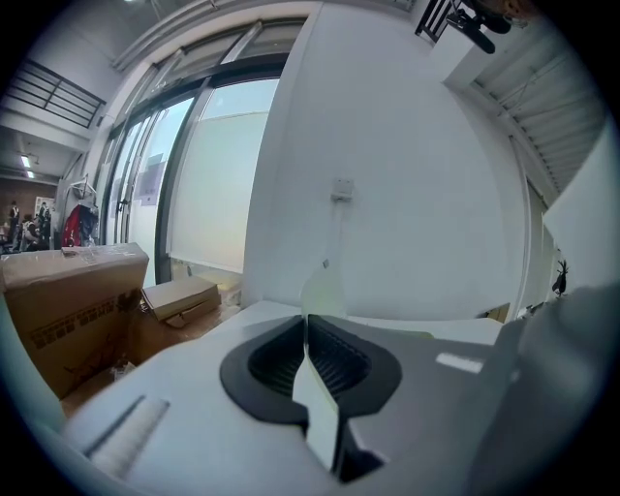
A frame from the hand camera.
Could you figure out which of the spot at (x=277, y=138) and the spot at (x=207, y=196) is farther away?
Answer:
The spot at (x=207, y=196)
What's the camera depth reading for the spot at (x=418, y=145)?
Answer:
Approx. 21 inches
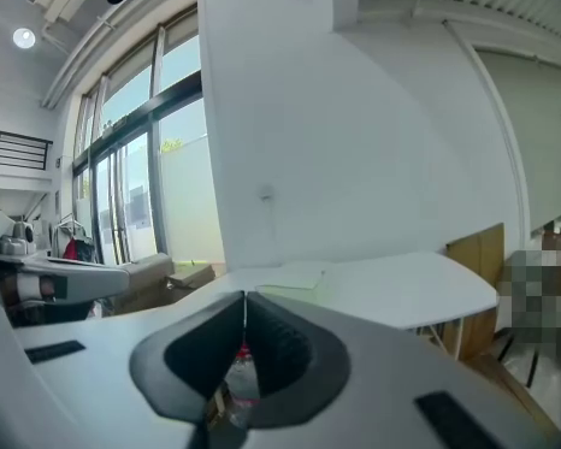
Could you figure out which of the spot at (x=376, y=216) and the spot at (x=101, y=230) is farther away?
Answer:
The spot at (x=101, y=230)
What's the camera depth reading for the spot at (x=165, y=236)?
Answer:
Approx. 67 inches
